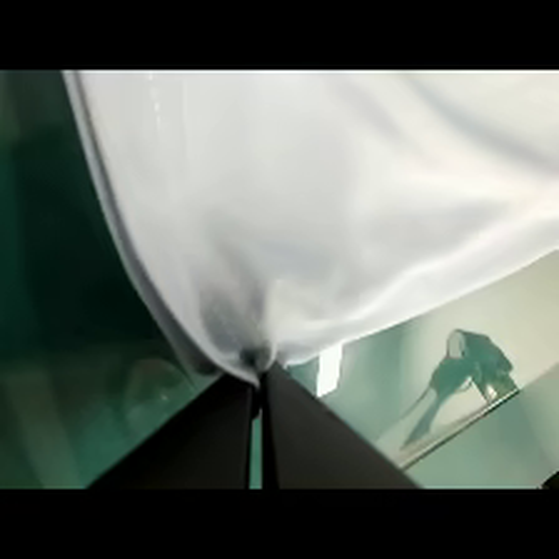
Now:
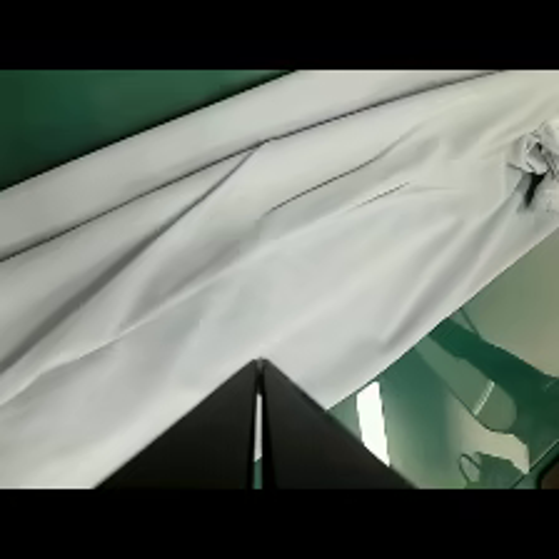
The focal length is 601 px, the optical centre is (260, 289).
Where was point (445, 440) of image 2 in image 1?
out of view
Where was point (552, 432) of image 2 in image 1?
out of view
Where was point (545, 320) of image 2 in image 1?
out of view
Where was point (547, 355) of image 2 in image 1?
out of view
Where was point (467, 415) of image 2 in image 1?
out of view
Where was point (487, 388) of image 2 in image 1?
out of view
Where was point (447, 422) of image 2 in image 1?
out of view
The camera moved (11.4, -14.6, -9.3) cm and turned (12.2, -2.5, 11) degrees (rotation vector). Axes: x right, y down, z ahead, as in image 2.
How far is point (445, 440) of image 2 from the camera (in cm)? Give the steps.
Same point in image 1: out of view, so can't triangulate
Depth ≈ 45.3 cm
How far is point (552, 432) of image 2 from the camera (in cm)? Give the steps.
Same point in image 1: out of view, so can't triangulate
Depth ≈ 55.3 cm
